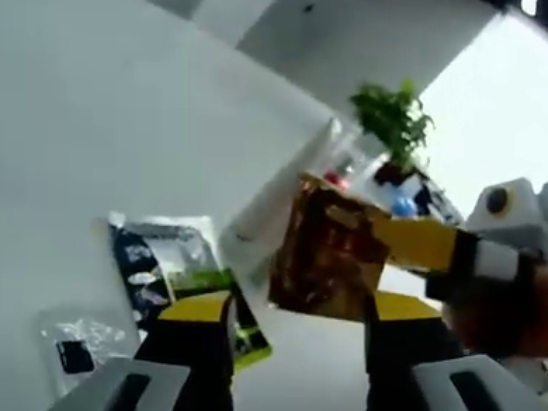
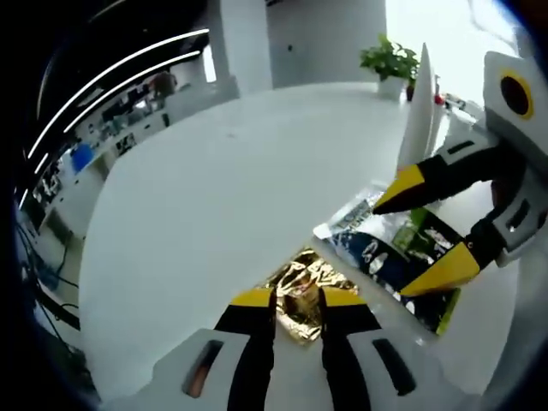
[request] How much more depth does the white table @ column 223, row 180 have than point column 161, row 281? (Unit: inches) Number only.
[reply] 4.4
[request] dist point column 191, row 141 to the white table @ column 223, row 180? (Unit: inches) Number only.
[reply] 10.7
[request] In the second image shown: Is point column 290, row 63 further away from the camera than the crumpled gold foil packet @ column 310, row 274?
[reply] Yep
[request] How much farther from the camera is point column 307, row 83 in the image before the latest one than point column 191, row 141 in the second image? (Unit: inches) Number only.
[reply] 95.5
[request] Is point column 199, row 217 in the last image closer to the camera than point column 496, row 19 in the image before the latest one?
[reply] Yep
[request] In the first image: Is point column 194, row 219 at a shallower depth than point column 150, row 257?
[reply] Nope
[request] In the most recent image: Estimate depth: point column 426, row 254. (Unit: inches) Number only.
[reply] 5.4
